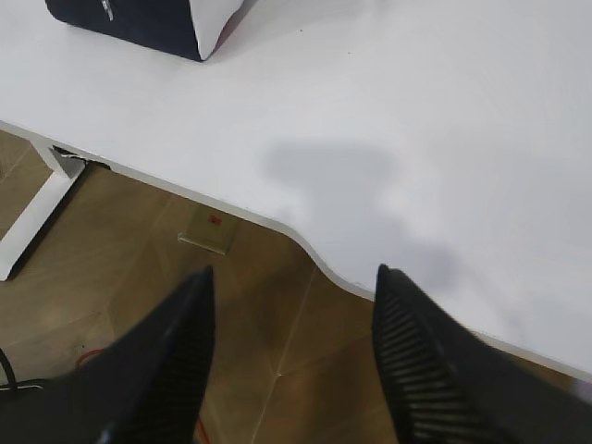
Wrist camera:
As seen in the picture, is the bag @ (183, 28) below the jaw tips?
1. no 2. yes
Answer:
1
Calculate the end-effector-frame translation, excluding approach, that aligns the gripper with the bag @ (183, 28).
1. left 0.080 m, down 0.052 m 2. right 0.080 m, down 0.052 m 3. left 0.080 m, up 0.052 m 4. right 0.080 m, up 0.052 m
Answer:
3
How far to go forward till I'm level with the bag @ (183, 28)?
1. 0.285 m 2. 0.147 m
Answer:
1
